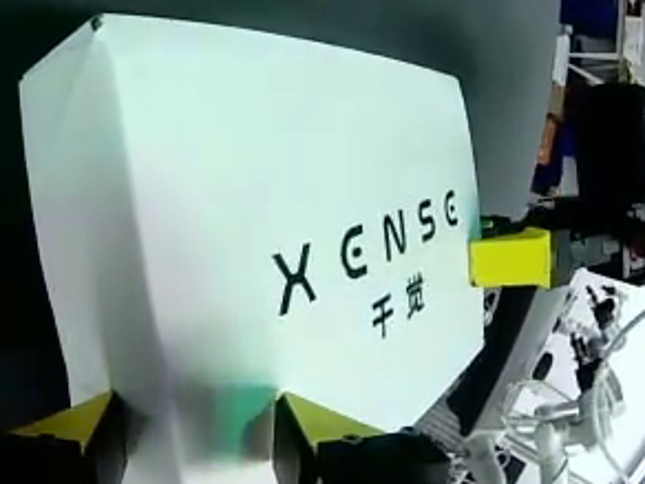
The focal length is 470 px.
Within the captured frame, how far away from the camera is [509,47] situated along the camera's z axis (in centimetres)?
40.1

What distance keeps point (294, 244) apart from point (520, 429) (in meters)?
2.117

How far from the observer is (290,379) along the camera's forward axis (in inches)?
4.53

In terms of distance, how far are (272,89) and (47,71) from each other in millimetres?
56

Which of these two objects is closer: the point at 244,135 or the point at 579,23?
the point at 244,135

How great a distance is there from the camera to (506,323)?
1.278 meters

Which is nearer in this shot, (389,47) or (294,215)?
(294,215)

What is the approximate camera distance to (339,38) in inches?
7.96

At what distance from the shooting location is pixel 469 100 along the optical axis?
0.348m

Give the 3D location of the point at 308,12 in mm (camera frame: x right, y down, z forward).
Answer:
(-2, -96, 181)

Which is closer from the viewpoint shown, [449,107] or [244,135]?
[244,135]

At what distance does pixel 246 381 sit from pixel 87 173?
5.8 cm

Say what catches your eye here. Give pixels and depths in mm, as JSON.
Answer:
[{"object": "box", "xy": [244, 217], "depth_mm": 101}]

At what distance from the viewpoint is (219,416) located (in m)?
0.097

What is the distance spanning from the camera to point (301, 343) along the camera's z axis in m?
0.118

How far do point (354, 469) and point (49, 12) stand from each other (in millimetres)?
134

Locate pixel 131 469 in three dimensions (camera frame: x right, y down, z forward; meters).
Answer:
(-0.044, 0.058, 0.099)

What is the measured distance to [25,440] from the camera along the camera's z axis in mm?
65
